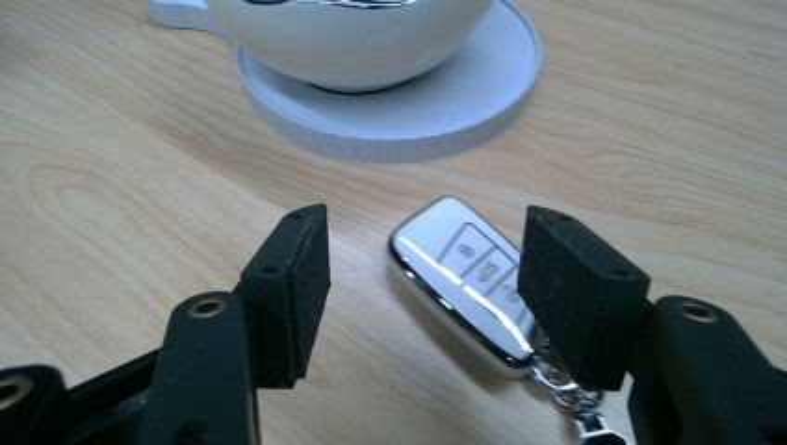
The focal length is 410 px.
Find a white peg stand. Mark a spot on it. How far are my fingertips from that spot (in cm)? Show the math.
Where the fingertips would meet: pixel (424, 245), depth: about 11.2 cm
White peg stand: pixel (418, 121), depth: about 18.7 cm
Ahead = object depth - fingertip depth = 18.7 - 11.2 = 7.5 cm
Right of the fingertips: about 0.3 cm
Down from the fingertips: about -5.3 cm
Straight-line distance = sqrt(ahead^2 + right^2 + down^2) = sqrt(7.5^2 + 0.3^2 + (-5.3)^2) = 9.2 cm
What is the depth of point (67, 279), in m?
0.156
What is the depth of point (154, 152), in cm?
19.3
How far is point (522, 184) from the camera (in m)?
0.184
